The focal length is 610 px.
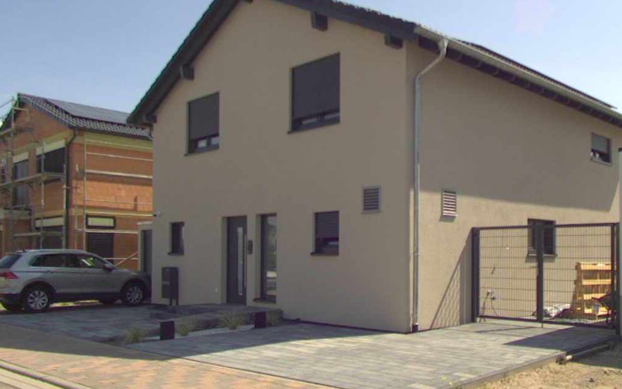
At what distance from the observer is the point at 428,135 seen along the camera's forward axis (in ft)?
37.4

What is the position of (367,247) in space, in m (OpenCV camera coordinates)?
(1.08, 0.98, 11.55)

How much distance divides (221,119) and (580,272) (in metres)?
9.11

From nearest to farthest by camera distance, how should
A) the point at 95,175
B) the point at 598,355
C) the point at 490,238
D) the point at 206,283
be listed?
1. the point at 598,355
2. the point at 490,238
3. the point at 206,283
4. the point at 95,175

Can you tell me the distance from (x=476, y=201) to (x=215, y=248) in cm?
662

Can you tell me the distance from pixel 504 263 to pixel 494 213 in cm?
111

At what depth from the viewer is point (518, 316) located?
43.5 ft

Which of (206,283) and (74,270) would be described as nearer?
(206,283)

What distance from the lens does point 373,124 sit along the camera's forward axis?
11615 millimetres

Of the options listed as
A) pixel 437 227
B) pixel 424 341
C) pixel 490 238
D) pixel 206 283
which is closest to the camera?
pixel 424 341

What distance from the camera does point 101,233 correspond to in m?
22.0

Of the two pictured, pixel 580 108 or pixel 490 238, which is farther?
pixel 580 108

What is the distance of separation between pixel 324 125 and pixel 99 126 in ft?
45.1

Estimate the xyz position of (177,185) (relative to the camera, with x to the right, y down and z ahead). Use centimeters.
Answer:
(-360, -21, 1696)

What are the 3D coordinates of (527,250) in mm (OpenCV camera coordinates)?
(4971, 1252, 13674)

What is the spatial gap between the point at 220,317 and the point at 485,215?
5.80m

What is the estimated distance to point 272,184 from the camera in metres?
13.8

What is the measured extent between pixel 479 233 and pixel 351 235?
2.64 m

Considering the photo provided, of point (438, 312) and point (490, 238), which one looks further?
point (490, 238)

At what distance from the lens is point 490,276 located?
1252cm

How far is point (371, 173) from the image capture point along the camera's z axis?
11.5 m

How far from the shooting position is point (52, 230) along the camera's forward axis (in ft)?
78.4

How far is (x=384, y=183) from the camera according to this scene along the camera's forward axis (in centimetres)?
1131
